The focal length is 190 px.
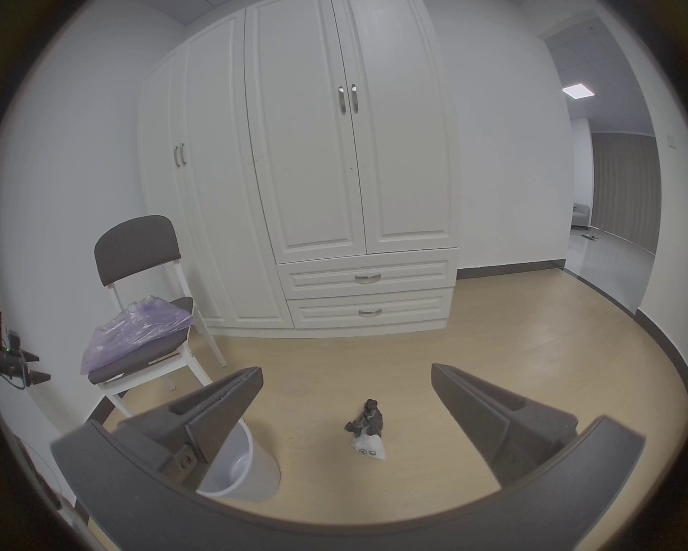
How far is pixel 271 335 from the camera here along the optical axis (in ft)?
3.301

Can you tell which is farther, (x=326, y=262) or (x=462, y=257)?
(x=462, y=257)

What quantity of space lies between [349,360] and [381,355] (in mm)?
148

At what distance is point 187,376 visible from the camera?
73.3 cm

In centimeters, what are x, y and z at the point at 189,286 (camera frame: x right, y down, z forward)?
(-90.5, 6.1, 89.3)

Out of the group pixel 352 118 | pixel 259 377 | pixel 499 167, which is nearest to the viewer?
pixel 259 377

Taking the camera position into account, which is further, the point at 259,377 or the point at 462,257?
the point at 462,257

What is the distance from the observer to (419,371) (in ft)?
2.286

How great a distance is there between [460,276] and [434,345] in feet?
2.576

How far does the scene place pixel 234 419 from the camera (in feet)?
0.197

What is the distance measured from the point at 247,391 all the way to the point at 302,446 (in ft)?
2.129

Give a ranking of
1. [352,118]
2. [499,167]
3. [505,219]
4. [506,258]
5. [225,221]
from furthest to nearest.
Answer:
[506,258]
[505,219]
[499,167]
[225,221]
[352,118]

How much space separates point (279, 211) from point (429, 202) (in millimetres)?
591

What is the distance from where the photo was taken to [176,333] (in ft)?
1.265

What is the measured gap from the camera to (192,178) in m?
0.646

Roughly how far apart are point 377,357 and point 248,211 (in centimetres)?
85.9

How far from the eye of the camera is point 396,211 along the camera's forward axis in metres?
0.675

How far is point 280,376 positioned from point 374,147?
3.342 ft

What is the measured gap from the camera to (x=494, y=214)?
3.679 feet

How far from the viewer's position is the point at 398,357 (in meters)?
0.786

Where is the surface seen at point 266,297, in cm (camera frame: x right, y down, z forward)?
(-38.8, 10.5, 87.8)

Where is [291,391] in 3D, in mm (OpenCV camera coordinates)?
(-218, 478, 683)

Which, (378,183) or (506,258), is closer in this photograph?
(378,183)
